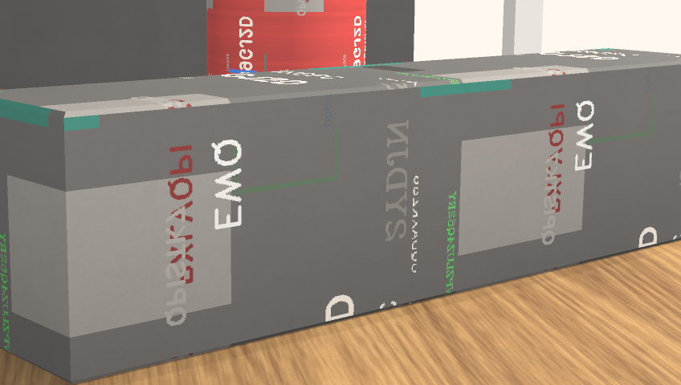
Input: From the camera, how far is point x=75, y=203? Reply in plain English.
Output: I'd say 206 mm.
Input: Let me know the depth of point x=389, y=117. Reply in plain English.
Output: 248 mm, roughly.
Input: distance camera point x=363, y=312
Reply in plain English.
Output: I'd say 251 mm.
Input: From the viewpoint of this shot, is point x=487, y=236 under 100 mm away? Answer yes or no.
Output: No
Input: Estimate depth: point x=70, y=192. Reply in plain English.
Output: Looks like 205 mm.
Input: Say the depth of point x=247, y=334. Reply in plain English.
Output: About 233 mm.
